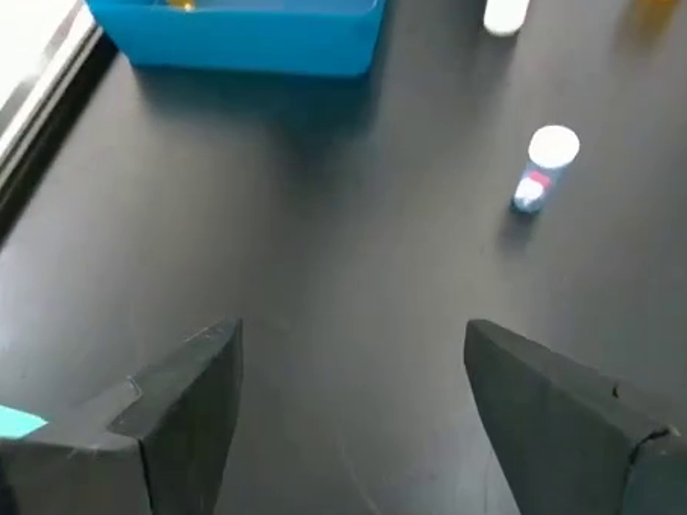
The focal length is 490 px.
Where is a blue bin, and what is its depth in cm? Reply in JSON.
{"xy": [275, 23], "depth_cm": 38.2}
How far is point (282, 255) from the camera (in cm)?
35.3
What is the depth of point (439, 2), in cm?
45.2
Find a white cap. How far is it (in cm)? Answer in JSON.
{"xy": [555, 144], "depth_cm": 29.5}
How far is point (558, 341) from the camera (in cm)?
30.3
